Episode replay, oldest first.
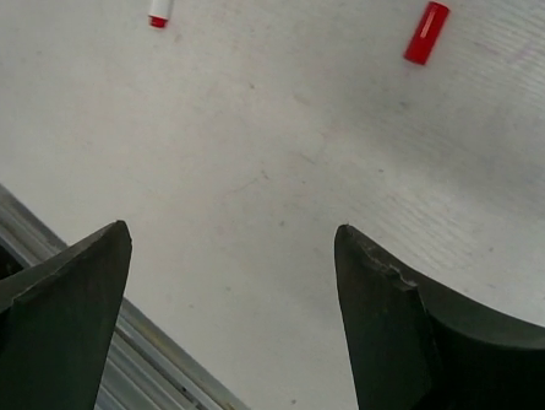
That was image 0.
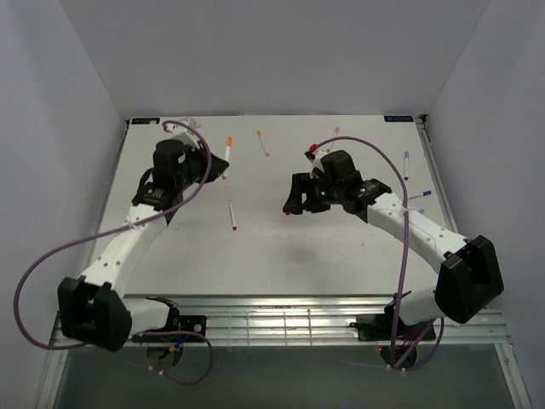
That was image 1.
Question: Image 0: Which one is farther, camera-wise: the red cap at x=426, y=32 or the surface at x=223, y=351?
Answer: the surface at x=223, y=351

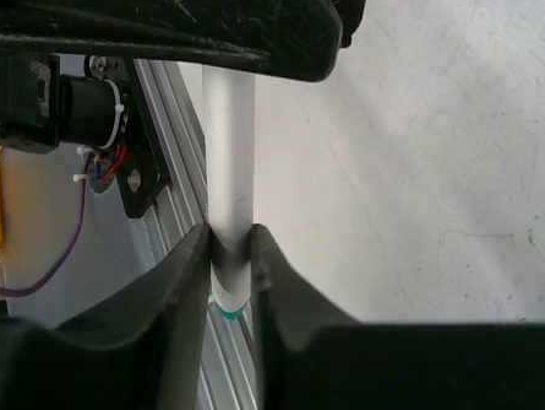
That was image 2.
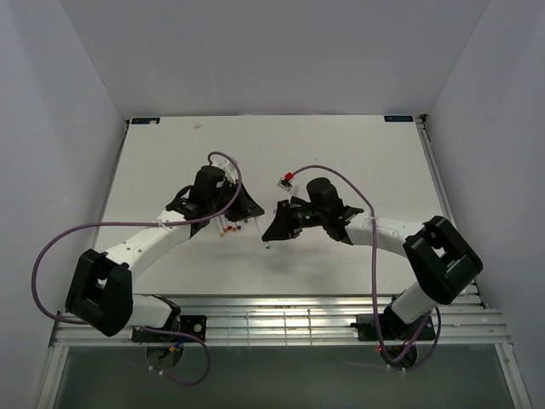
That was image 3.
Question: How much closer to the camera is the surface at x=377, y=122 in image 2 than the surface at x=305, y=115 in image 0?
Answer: 1.6 inches

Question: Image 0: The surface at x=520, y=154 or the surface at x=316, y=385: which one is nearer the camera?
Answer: the surface at x=520, y=154

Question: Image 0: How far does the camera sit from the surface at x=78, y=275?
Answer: 4.2 inches

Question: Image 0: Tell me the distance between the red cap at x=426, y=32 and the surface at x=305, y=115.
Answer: 3.2 inches

